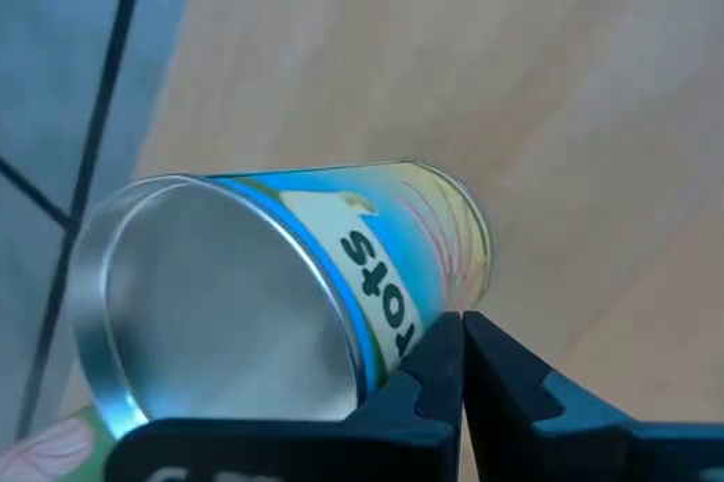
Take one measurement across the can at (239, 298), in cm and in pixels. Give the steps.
Real span ≈ 12.2 cm
Opposite edges: (70, 312), (488, 278)
Span in the image = √((488 - 70)² + (312 - 278)²) = 419 px
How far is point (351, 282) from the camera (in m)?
0.088
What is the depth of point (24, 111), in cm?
178.1
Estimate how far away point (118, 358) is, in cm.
12.0
